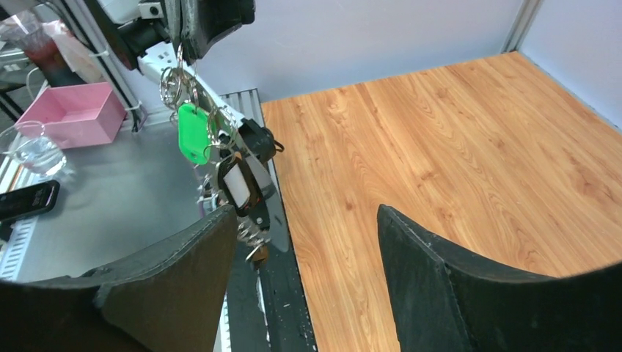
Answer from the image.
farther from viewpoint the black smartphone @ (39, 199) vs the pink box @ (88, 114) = the pink box
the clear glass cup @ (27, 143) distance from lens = 64.7 cm
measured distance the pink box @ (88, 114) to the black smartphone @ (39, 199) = 26.4 cm
